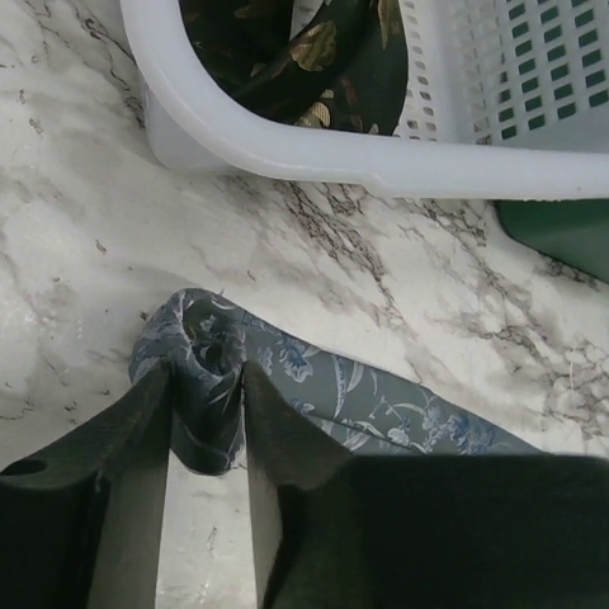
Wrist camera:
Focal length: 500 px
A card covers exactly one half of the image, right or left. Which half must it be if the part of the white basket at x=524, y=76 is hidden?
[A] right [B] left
[A]
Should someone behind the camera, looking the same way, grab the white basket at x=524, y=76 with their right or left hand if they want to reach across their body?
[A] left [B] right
[A]
